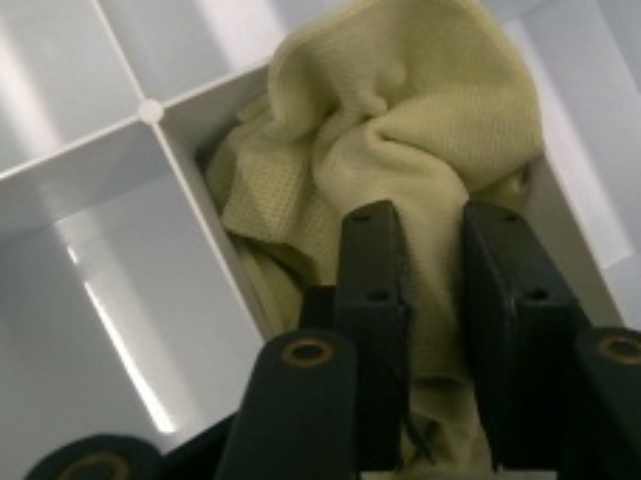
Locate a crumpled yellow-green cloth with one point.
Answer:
<405, 111>
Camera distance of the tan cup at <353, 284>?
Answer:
This image doesn't seem to have a tan cup in it.
